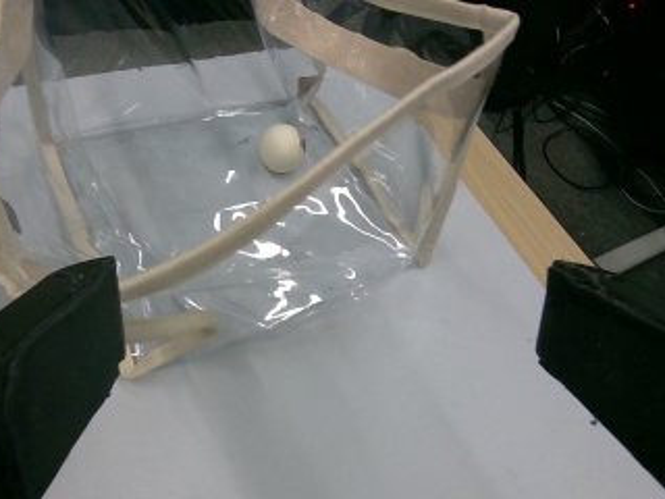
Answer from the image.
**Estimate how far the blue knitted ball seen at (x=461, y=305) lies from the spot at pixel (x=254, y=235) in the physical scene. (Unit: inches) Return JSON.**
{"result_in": null}

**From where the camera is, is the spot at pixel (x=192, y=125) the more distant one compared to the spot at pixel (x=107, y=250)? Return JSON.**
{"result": true}

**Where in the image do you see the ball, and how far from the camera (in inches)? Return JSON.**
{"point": [281, 148], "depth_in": 14.4}

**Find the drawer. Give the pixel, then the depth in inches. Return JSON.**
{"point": null, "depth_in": null}

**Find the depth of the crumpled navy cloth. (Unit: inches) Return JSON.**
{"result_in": null}

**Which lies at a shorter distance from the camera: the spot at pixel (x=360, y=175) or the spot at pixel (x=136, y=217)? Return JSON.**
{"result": "spot at pixel (x=136, y=217)"}

